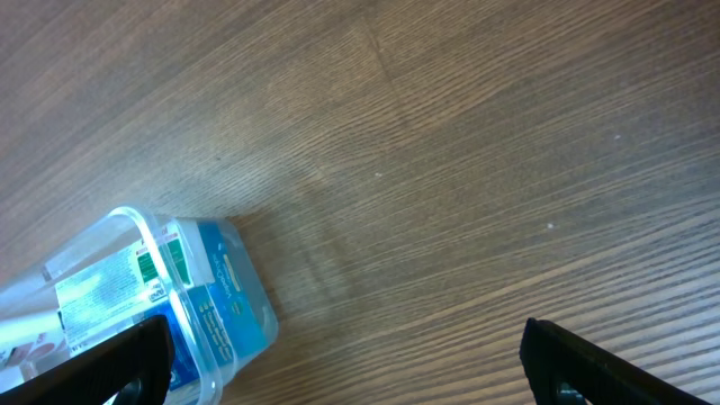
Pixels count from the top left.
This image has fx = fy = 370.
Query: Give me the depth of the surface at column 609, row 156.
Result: about 22.9 centimeters
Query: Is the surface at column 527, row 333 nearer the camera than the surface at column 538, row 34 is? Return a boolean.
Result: true
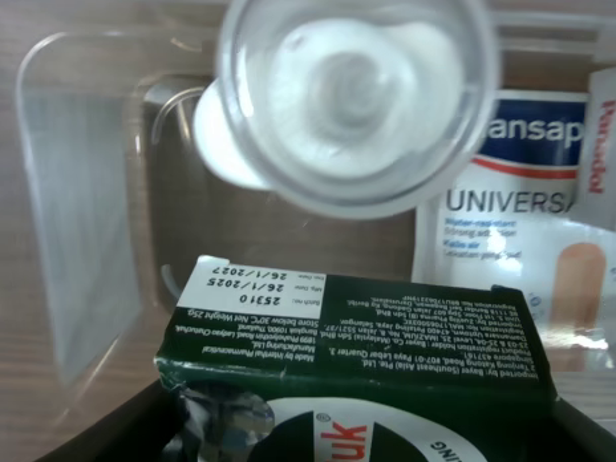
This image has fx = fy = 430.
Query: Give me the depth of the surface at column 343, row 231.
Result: about 19.7 centimeters
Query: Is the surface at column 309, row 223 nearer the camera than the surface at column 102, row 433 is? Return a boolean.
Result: false
